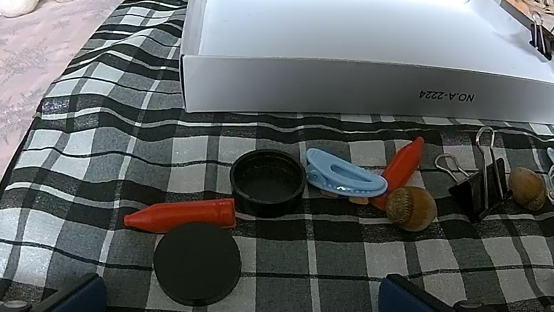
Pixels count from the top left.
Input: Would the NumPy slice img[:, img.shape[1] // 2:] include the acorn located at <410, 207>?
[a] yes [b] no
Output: a
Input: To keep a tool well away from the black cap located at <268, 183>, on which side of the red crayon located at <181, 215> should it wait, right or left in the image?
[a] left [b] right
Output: a
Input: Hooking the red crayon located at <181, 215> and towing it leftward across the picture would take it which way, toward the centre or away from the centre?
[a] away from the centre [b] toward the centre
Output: a
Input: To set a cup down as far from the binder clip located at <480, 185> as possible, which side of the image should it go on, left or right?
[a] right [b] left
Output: b
